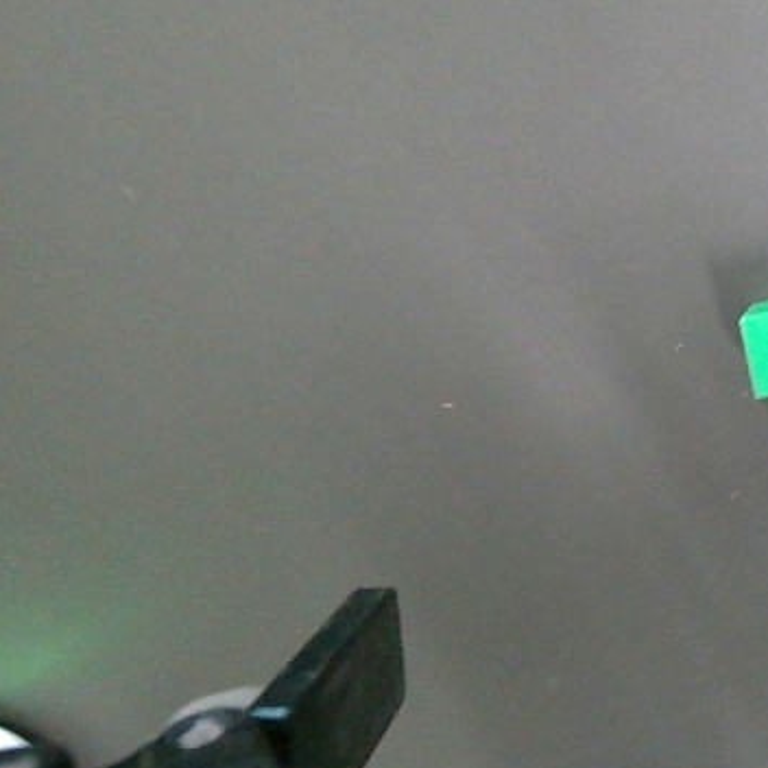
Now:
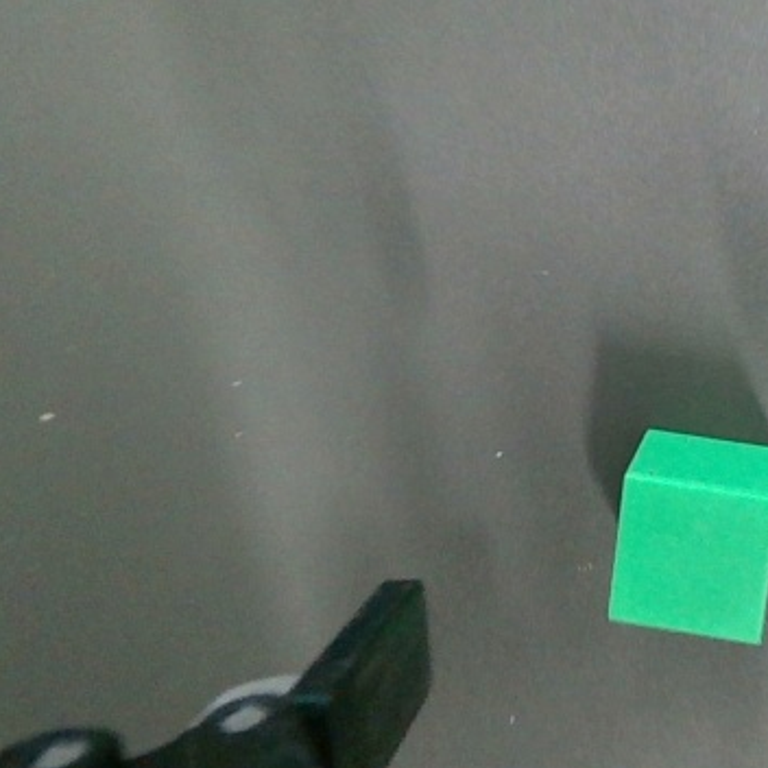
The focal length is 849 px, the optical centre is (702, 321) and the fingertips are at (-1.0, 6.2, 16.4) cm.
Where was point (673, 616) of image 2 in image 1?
out of view
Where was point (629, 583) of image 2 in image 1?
[758, 375]
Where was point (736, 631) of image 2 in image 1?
out of view
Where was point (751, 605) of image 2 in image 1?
out of view
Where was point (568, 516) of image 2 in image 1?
[724, 365]
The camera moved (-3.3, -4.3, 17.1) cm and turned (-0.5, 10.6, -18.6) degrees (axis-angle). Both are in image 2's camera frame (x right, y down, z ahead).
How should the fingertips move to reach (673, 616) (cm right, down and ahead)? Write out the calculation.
In image 1: out of view, so can't triangulate
Depth by eye ≈ 18.8 cm
Right of the camera = (x − centre x) × depth ÷ focal length = (673 − 702) × 18.8 ÷ 849 = -0.6 cm
Down from the camera = (y − centre y) × depth ÷ focal length = (616 − 321) × 18.8 ÷ 849 = 6.5 cm
Offset = (right, down, depth) − fingertips = (-0.6, 6.5, 18.8) − (-1.0, 6.2, 16.4) = (0.4, 0.3, 2.4) cm
Would closing now pinch that exact spot? no
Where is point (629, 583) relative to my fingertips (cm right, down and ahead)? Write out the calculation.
In image 1: (758, 375)
Lens distortion: small
Corrected for the turn = (758, 375) rotated by (0.5, -10.6, 18.6) degrees = (584, 358)
Disparity in y = 358 − 583 = -225 px
Pixels from centre = 358 − 321 = 37 px
Depth = (focal length × move down − pixels from centre × move ahead) ÷ disparity = (849 × (-4.3) − 37 × 17.1) ÷ (-225) = (-3650.7 − 632.7) ÷ (-225) = -4283.4 ÷ (-225) = 19.0 cm
Right of the camera = (x − centre x) × depth ÷ focal length = (629 − 702) × 19.0 ÷ 849 = -1.6 cm
Down from the camera = (y − centre y) × depth ÷ focal length = (583 − 321) × 19.0 ÷ 849 = 5.9 cm
Offset = (right, down, depth) − fingertips = (-1.6, 5.9, 19.0) − (-1.0, 6.2, 16.4) = (-0.6, -0.3, 2.6) cm
Would closing now pinch that exact spot? no
